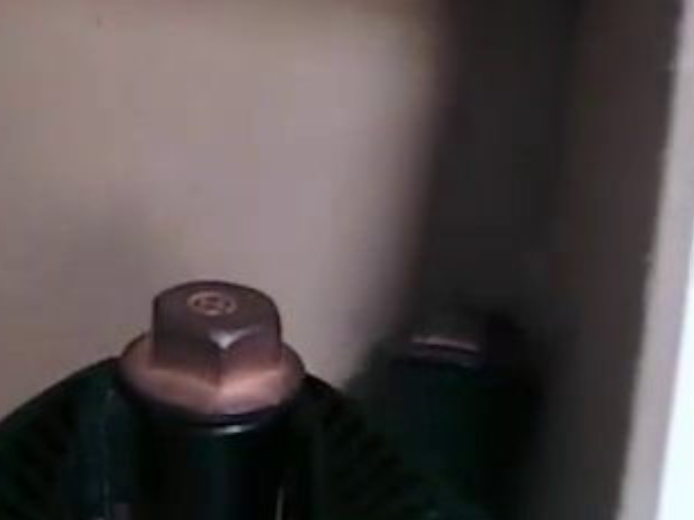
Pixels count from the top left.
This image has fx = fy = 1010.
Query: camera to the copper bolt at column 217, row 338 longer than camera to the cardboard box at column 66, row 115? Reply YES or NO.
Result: NO
